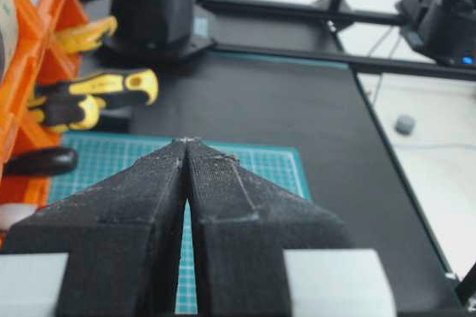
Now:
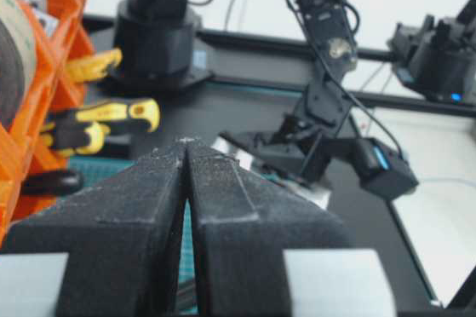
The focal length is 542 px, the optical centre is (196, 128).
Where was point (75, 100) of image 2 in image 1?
[68, 73]
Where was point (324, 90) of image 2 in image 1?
[331, 57]
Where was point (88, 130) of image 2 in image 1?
[81, 104]
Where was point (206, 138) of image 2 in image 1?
[209, 109]
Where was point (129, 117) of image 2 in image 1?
[125, 89]
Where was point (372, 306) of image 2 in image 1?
on the gripper
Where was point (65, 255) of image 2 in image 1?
on the gripper
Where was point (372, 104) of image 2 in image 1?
[379, 70]
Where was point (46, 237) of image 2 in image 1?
on the gripper
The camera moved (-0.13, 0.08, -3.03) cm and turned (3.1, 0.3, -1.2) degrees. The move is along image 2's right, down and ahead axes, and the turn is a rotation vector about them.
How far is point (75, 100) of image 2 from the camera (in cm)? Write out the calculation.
Same point in image 1: (68, 73)
Lens distortion: small
With the camera's turn undone = (68, 73) rotated by (-3.1, -0.3, 1.2) degrees = (66, 100)
Disparity in x = 66 - 75 = -9 px, too small to triangulate
Estimated depth ≈ 48.9 cm
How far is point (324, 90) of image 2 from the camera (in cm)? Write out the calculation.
Same point in image 1: (331, 57)
Lens distortion: small
With the camera's turn undone = (331, 57) rotated by (-3.1, -0.3, 1.2) degrees = (328, 90)
Disparity in x = 328 - 324 = 4 px, too small to triangulate
Estimated depth ≈ 57.1 cm
